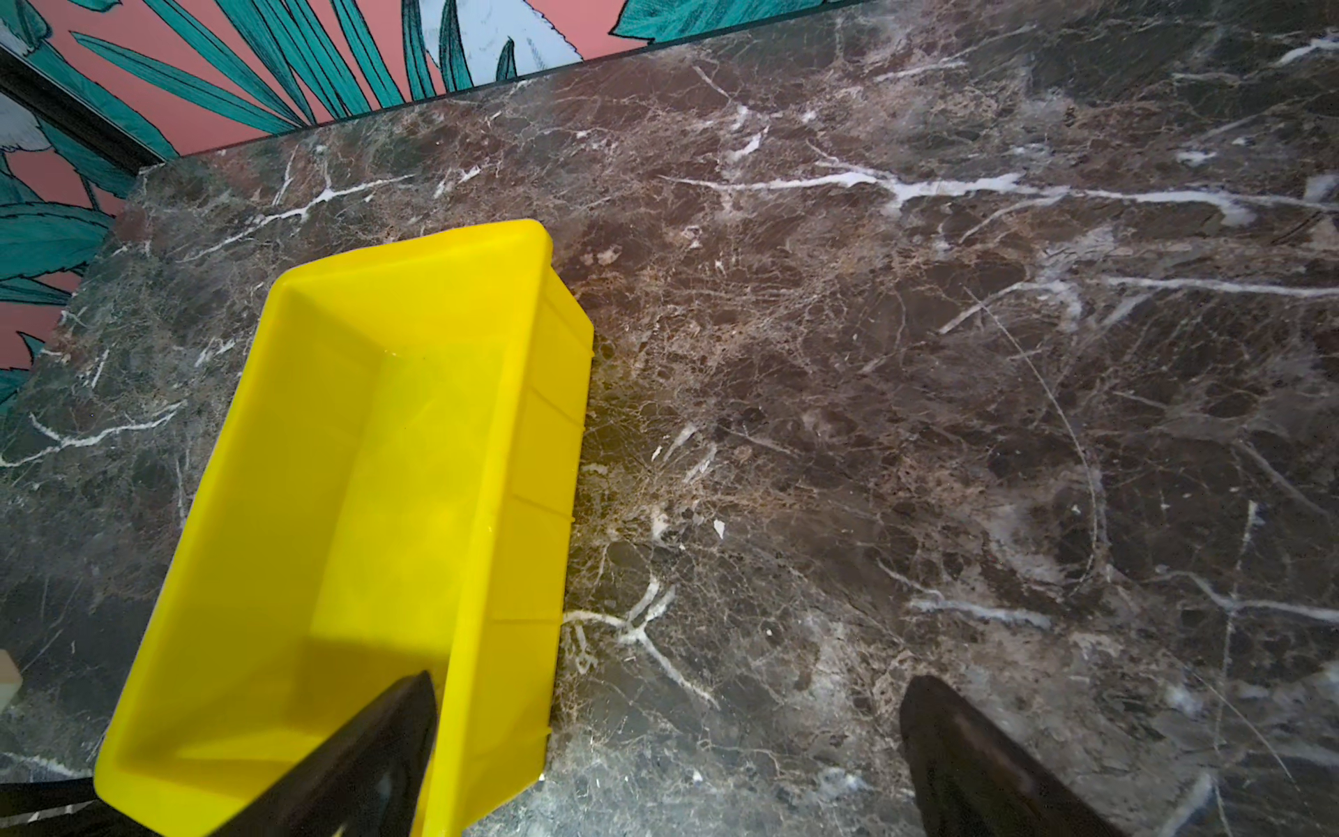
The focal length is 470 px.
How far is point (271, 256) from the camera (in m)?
0.41
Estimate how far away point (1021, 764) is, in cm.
6.3
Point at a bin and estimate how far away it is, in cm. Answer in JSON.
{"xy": [369, 559], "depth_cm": 26.8}
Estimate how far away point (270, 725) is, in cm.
23.8
